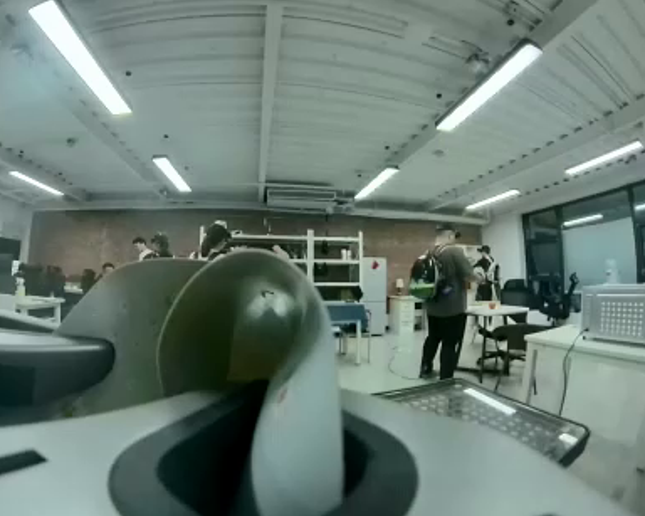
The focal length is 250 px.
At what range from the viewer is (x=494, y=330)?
240.5cm

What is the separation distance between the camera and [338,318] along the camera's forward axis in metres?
3.157

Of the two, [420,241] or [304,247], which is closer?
[304,247]

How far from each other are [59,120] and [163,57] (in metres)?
1.753

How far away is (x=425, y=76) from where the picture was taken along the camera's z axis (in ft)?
6.704

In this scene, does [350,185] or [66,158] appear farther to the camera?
[350,185]

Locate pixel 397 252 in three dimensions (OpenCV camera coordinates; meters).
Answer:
(1.599, -0.106, 5.465)

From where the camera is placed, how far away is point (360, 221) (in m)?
5.335

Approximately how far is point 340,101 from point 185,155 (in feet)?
7.541

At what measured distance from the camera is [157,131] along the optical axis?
250.8 centimetres

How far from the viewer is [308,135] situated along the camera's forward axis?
3.022 meters

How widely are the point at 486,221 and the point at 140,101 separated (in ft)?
22.789

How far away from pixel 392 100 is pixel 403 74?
14.56 inches

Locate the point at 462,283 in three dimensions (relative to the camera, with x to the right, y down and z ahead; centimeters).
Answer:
(140.8, 24.9, 246.8)

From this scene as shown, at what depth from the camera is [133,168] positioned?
9.997ft

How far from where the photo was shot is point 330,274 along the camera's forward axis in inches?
191.17

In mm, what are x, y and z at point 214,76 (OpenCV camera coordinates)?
(-911, -1658, 1847)

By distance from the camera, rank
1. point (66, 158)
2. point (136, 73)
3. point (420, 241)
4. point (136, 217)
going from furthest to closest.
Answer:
1. point (420, 241)
2. point (136, 217)
3. point (66, 158)
4. point (136, 73)

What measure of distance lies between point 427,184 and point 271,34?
162.18 inches

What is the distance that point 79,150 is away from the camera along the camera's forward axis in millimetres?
2428

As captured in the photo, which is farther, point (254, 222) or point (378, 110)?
point (254, 222)

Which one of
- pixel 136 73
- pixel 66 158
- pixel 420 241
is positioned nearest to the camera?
pixel 136 73

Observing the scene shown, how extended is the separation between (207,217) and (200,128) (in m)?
2.237
